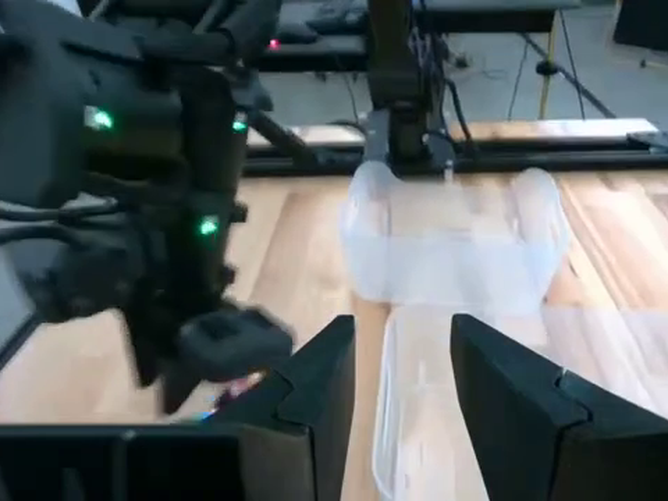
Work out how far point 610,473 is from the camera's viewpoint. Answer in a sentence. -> Measured from the camera, point 610,473 is 4.9 cm away.
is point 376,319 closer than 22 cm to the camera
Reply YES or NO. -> NO
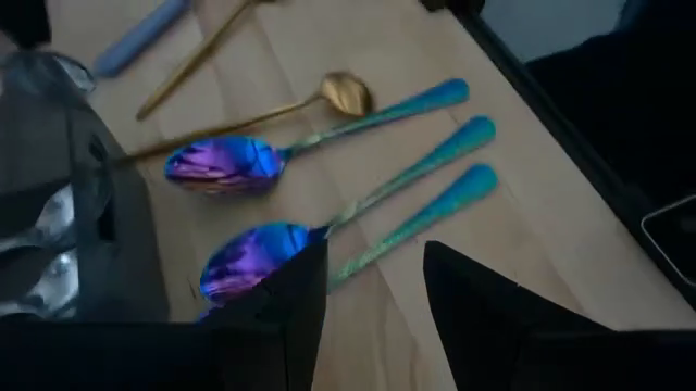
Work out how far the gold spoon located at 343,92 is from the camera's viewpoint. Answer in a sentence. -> Measured from the camera, the gold spoon located at 343,92 is 23.1 cm away.
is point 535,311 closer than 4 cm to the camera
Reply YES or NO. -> NO
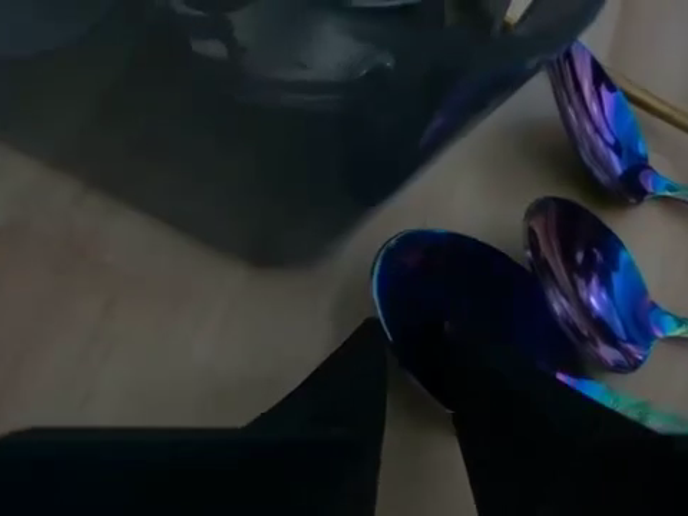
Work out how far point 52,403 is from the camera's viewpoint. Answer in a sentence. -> Measured from the camera, point 52,403 is 9.1 cm away.
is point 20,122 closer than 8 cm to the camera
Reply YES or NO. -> NO
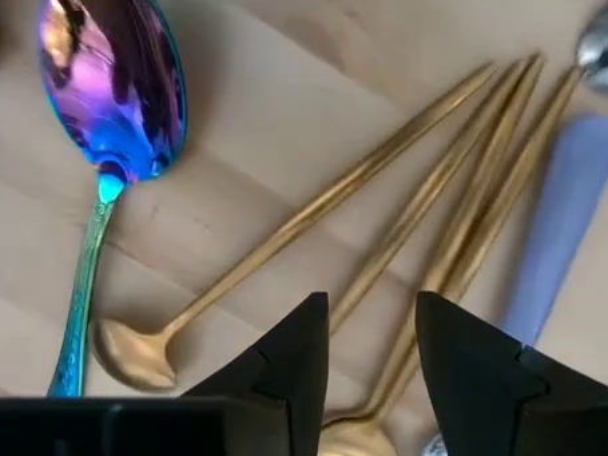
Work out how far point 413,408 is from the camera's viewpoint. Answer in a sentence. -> Measured from the camera, point 413,408 is 15.8 cm away.
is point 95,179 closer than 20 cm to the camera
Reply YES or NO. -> YES
